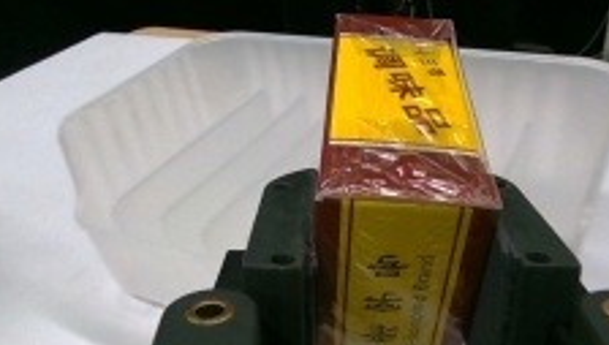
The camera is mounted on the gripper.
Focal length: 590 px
Of the two, point (262,96) and the box at (398,264), which is closest to the camera?
A) the box at (398,264) B) point (262,96)
Answer: A)
So how far away from us is point (131,335) in this picture?
A) 8.7 centimeters B) 28.3 centimeters C) 12.9 centimeters D) 19.1 centimeters
Answer: B)
Compute the depth of point (322,77) in camera coordinates.
A) 16.8 centimeters B) 65.6 centimeters C) 33.2 centimeters
Answer: C)
Which of point (256,71) and point (401,321) is at the front, depth-wise?
A) point (401,321) B) point (256,71)
Answer: A)
In this picture, how far from the camera is point (409,71)?
A) 5.7 centimeters B) 11.2 centimeters C) 22.0 centimeters
Answer: B)
Point (188,330): less than 13 centimeters from camera?
A) No B) Yes
Answer: B)
